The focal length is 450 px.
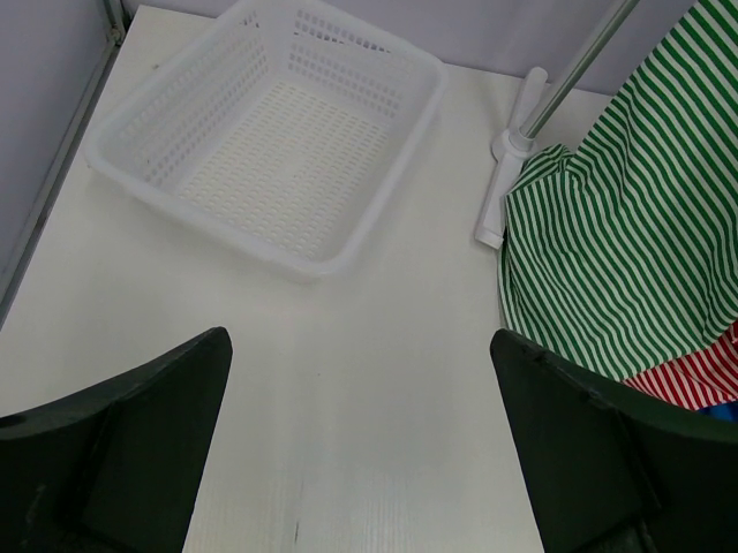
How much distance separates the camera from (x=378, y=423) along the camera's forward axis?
0.433 metres

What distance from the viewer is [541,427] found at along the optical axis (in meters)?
0.110

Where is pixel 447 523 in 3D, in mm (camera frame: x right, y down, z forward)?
(70, 220, 404)

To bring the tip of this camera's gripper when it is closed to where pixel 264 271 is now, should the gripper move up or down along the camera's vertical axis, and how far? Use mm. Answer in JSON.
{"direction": "up", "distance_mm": 29}

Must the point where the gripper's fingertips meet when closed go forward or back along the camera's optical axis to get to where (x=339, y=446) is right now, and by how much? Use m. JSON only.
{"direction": "forward", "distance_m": 0.267}

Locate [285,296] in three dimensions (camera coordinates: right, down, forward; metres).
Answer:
(-0.090, 0.017, 0.474)

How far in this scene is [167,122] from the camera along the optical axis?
1.533 ft

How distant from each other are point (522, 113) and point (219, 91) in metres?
0.428

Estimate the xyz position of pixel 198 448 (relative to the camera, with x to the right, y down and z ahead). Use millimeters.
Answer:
(-46, 45, 120)

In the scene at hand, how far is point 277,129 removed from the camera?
22.57 inches

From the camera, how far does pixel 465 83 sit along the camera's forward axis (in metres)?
0.701

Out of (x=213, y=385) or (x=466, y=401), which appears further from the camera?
(x=466, y=401)

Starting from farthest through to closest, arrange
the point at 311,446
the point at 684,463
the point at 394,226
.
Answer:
1. the point at 394,226
2. the point at 311,446
3. the point at 684,463

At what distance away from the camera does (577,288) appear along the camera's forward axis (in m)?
0.481

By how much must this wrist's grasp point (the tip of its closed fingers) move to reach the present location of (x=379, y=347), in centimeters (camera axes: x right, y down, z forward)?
(1.2, 5.0, 32.0)

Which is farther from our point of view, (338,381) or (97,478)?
(338,381)

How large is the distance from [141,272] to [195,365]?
1.270 ft

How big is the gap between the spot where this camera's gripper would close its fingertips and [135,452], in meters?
0.077

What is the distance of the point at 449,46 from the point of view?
693 mm

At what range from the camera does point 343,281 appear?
0.496 m

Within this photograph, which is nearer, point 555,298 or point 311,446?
point 311,446

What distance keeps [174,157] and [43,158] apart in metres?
0.166

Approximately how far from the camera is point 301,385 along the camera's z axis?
17.12 inches

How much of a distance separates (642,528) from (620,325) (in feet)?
1.468

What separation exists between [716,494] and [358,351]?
0.412m

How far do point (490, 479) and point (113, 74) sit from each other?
64.9cm

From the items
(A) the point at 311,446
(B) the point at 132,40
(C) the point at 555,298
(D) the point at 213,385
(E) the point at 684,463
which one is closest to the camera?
(E) the point at 684,463
